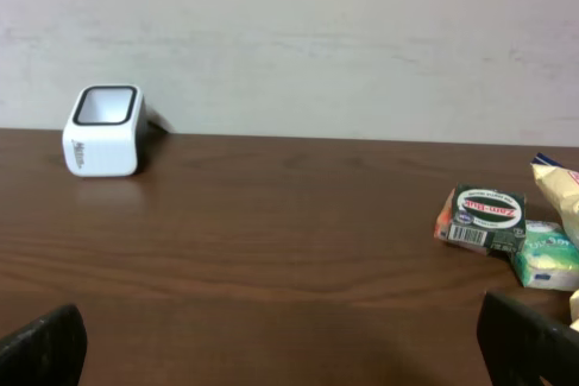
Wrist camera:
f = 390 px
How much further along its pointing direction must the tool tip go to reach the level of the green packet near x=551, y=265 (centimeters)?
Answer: about 20.7 centimeters
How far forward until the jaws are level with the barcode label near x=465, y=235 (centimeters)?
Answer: about 25.0 centimeters
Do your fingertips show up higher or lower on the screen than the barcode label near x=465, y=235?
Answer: lower
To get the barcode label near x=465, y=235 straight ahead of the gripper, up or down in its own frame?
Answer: down
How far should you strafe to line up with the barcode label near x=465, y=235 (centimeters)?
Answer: 18.3 centimeters to the right
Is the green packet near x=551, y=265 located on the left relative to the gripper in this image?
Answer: no
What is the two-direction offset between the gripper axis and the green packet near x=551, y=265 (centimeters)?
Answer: 24.0 centimeters to the right; 12.3 centimeters down
